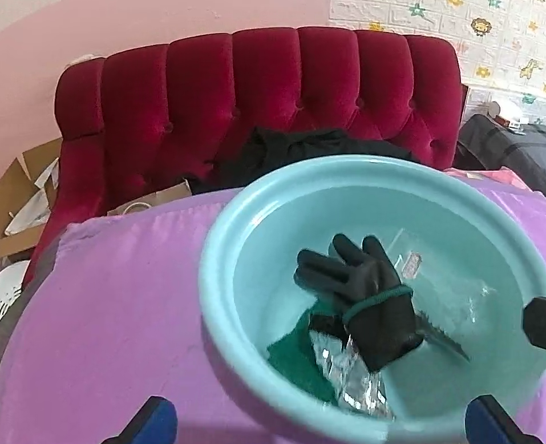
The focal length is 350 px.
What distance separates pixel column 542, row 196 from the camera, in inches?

17.7 inches

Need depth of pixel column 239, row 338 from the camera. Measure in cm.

19.3 centimeters

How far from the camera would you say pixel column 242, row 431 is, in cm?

22.7 centimeters

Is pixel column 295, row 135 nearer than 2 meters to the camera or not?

yes

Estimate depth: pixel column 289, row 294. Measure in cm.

31.0 centimeters

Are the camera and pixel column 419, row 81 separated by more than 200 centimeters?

no

